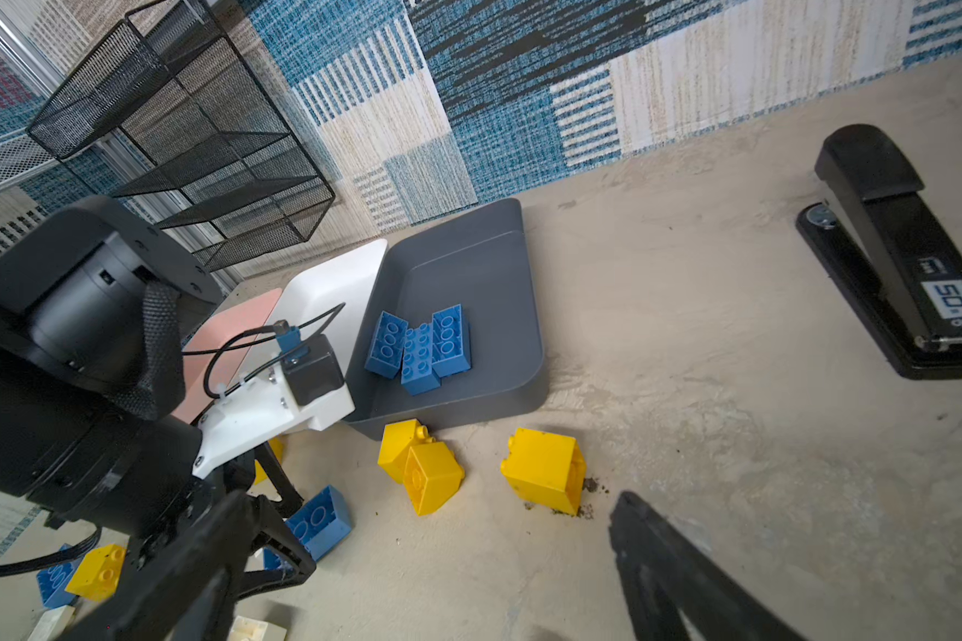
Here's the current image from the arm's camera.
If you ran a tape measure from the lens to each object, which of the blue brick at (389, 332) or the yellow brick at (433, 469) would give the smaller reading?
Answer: the yellow brick
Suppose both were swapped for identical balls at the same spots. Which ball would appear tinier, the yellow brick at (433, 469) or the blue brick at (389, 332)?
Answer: the blue brick
